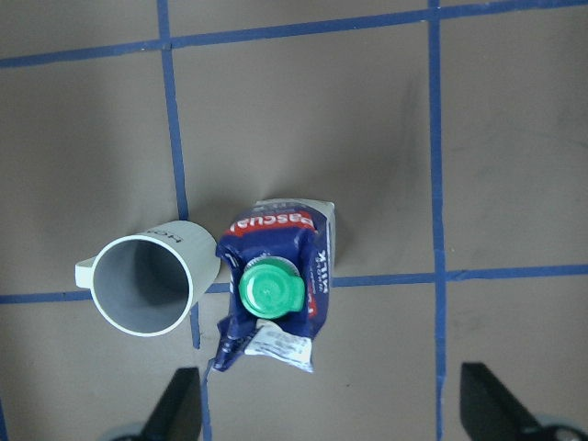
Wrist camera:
* **camera depth of point (573,378) (cm):** 41.0
* **foreground pick, point (114,315) vs point (122,407):** point (114,315)
* **camera depth of point (419,341) (cm):** 41.7
* **point (437,350) depth value (cm):** 41.7
* **which farther point (489,120) or point (170,358):** point (170,358)
* **measured distance point (489,120) to point (122,407) (cm):** 46.7
